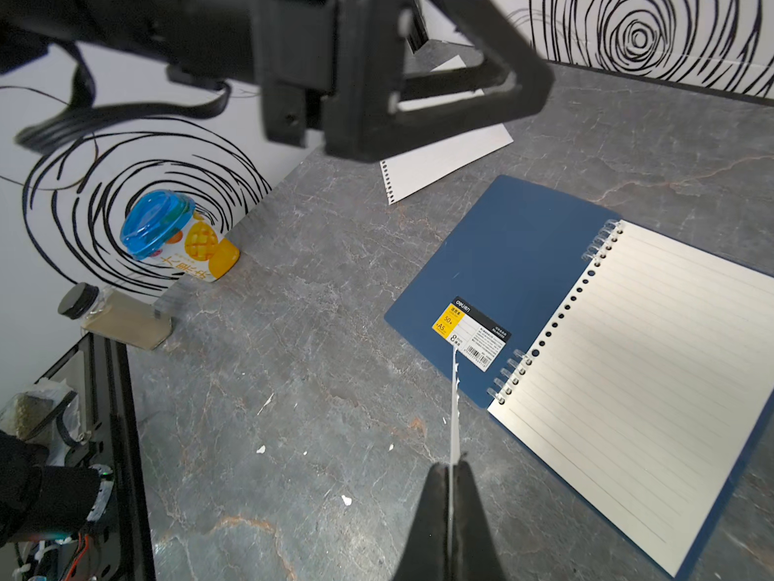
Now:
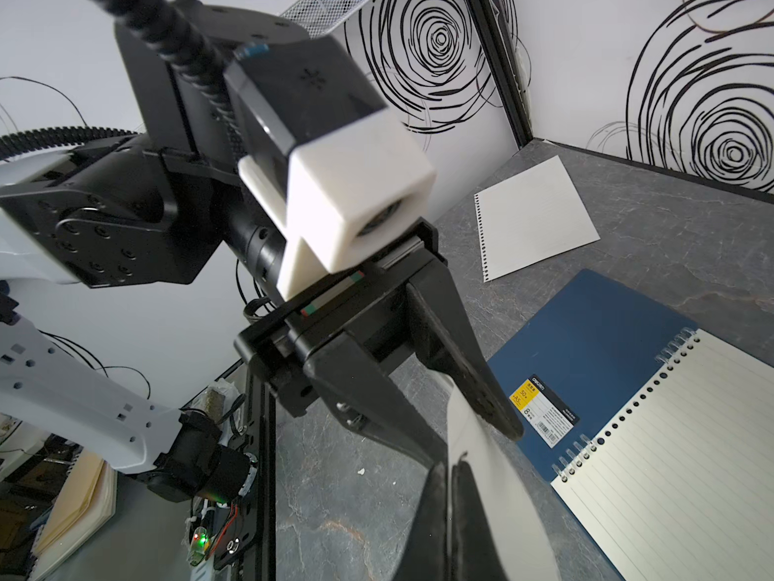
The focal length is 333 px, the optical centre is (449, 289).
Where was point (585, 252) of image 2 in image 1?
[499, 157]
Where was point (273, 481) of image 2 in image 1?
[140, 491]
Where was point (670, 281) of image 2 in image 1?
[588, 176]
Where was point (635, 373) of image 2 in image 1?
[562, 274]
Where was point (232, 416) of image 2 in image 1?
[62, 423]
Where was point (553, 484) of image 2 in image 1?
[490, 409]
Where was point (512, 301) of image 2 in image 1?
[424, 221]
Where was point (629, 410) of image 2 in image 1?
[561, 315]
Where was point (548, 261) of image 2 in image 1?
[460, 172]
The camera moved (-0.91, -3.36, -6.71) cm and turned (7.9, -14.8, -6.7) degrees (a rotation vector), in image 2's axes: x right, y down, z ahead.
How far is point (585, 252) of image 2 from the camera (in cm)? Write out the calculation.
In image 1: (499, 157)
Lens distortion: small, but non-square pixels can throw off triangulation
Depth by eye ≈ 46.5 cm
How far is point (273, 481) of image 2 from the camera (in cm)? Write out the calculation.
In image 1: (140, 491)
Lens distortion: small, but non-square pixels can throw off triangulation
Depth by eye ≈ 48.9 cm
